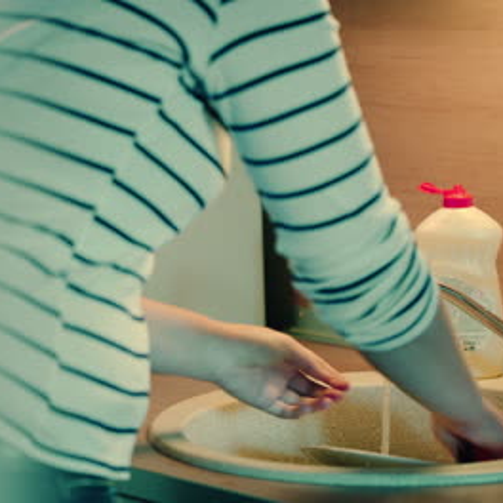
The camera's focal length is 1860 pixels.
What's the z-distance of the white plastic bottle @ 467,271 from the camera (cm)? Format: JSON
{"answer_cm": 217.7}
